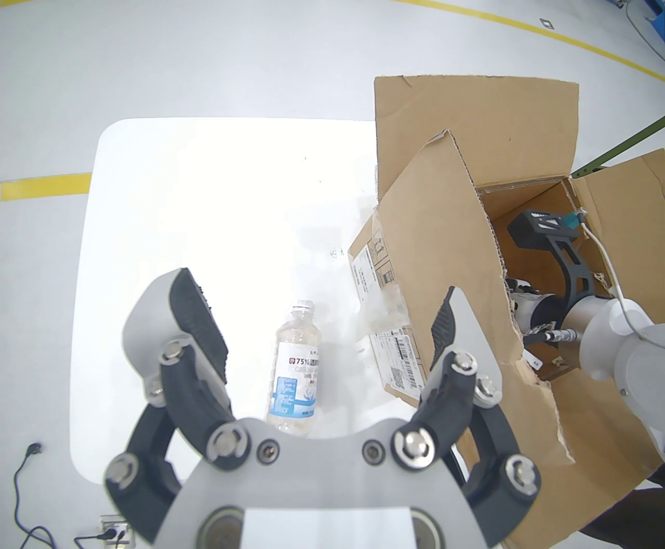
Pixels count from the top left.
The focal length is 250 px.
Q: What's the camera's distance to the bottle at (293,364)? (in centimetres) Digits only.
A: 35.4
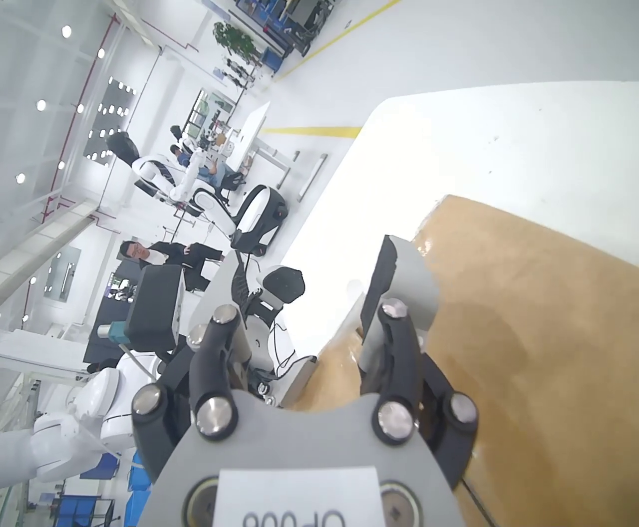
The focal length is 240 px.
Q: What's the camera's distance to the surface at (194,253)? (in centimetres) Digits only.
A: 242.1
